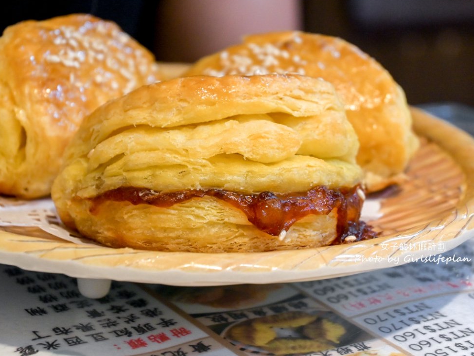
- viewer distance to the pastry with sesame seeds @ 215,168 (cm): 24
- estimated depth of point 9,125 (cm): 29
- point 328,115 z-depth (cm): 26
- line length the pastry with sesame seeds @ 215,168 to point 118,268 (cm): 4
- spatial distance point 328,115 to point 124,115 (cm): 5
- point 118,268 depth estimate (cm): 22
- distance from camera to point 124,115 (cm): 25
